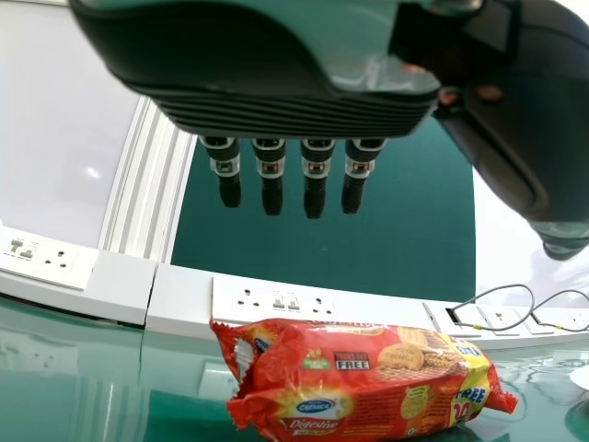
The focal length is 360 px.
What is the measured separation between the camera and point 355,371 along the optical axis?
0.14 meters

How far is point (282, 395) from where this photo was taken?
0.406 ft

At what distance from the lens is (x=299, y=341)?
14.4cm

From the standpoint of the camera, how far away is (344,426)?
0.427 ft

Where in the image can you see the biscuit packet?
[363,379]

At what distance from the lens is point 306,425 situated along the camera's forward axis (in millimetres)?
123

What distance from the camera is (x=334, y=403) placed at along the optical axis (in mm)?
128

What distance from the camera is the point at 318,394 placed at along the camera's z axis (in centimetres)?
12.7
